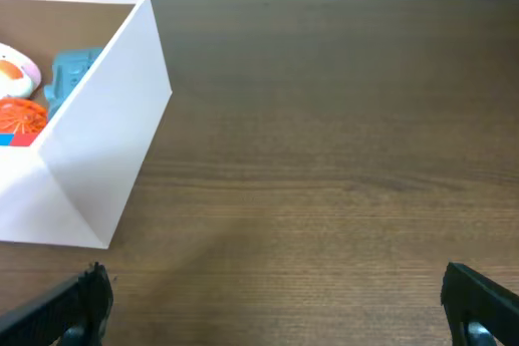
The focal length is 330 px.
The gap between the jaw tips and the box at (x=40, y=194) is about 14.9 cm.
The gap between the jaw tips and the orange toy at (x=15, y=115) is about 25.5 cm.
